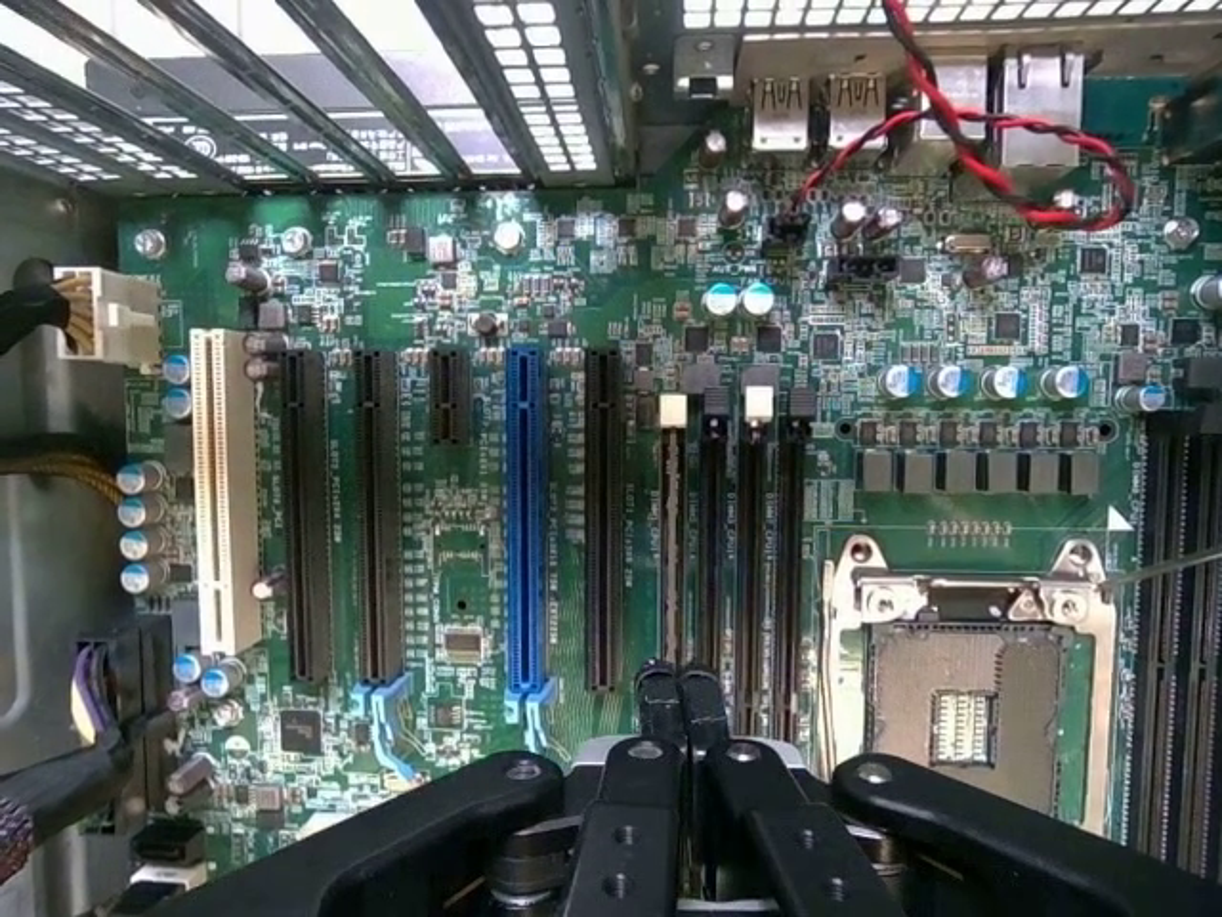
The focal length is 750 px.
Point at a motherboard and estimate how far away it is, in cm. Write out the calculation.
Pixel: (499, 449)
Edges: (140, 496), (1144, 458)
Span in pixels = sqrt((1144 - 140)^2 + (496 - 458)^2) = 1005 px
Physical span ≈ 26.9 cm
Depth = focal length * physical span / span in pixels = 750 * 26.9 / 1005 = 20.1 cm
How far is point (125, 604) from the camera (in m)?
0.212
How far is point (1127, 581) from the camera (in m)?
0.181
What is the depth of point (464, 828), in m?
0.090
